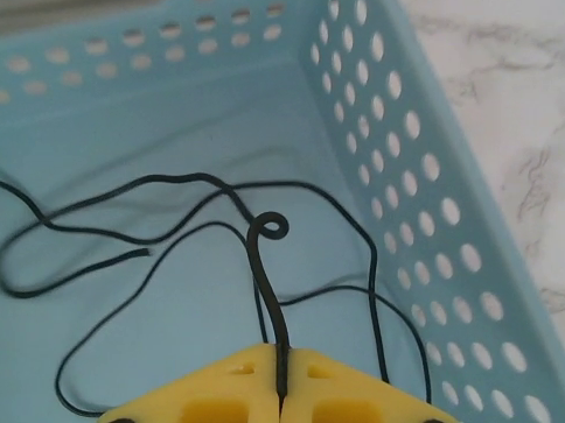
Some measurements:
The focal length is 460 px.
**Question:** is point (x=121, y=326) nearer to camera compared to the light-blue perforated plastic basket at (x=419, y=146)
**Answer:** no

